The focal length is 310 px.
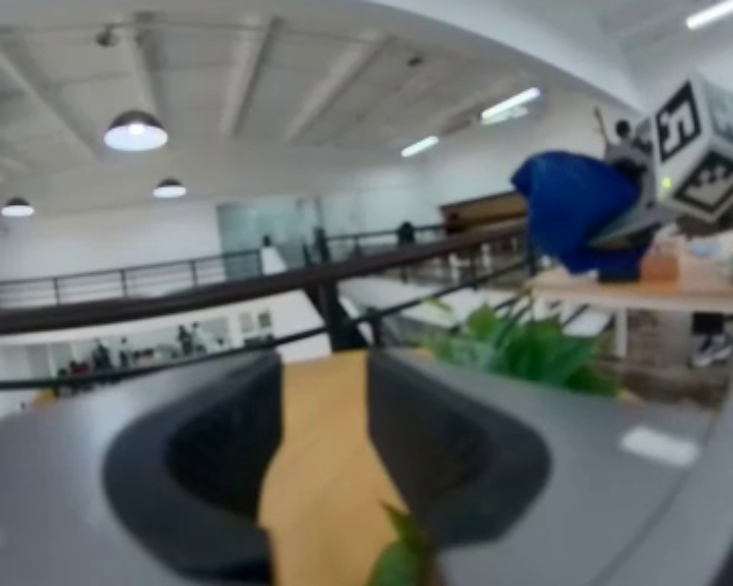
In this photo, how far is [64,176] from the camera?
13.626 ft

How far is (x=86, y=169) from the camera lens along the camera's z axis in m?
4.377

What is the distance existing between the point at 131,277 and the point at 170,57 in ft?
14.720

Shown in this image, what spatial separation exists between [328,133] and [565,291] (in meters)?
6.296

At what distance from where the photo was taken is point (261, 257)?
6501mm

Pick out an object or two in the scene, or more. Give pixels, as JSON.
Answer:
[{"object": "small green leaf", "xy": [398, 572]}]

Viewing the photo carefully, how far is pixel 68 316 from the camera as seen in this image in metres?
0.693

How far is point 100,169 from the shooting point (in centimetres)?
454.0

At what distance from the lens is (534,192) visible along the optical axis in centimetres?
30.6

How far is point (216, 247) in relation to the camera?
608.5 cm

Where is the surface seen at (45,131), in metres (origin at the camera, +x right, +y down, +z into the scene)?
(-5.194, -2.245, 2.875)

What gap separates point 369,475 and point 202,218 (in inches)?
261.26

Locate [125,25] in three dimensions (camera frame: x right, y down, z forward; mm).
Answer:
(-1982, -2089, 1391)

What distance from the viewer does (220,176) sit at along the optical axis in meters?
5.841

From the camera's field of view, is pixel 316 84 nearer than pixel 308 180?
Yes

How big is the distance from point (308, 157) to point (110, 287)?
532.3cm

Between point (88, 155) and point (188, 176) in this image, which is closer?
point (88, 155)

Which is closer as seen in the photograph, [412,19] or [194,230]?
[412,19]
